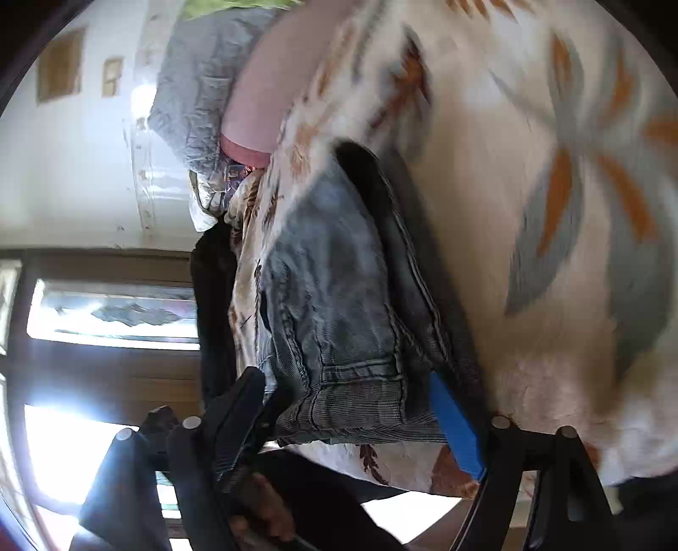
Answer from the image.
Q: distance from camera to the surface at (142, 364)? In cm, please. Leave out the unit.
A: 102.6
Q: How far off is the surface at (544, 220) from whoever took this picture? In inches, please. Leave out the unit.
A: 3.1
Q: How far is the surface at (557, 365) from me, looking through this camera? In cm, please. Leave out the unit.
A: 7.4
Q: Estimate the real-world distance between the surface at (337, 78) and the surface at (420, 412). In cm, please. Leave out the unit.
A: 39.7
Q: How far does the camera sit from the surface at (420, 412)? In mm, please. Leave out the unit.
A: 116
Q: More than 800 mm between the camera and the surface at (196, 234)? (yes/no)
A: Yes.
